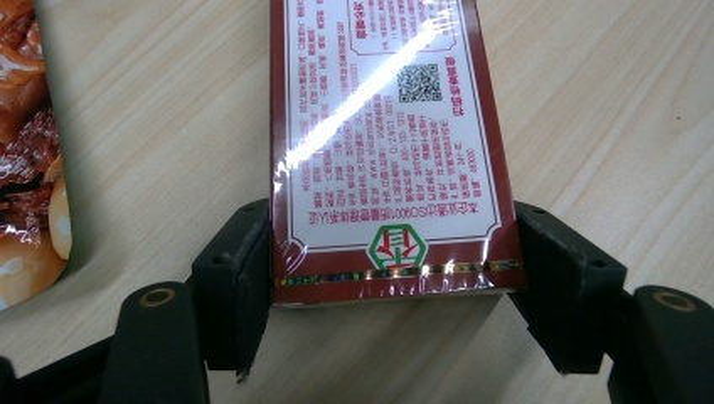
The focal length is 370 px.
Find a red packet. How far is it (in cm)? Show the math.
Pixel: (394, 228)
Edges: (271, 152), (502, 145)
Size in the image = sqrt((502 - 271)^2 + (152 - 145)^2) = 231 px
True size: about 5.5 cm
Depth = focal length * true size / size in the image = 370 * 5.5 / 231 = 8.8 cm
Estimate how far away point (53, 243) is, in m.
0.100
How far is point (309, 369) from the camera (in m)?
0.103
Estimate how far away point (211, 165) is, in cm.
11.8
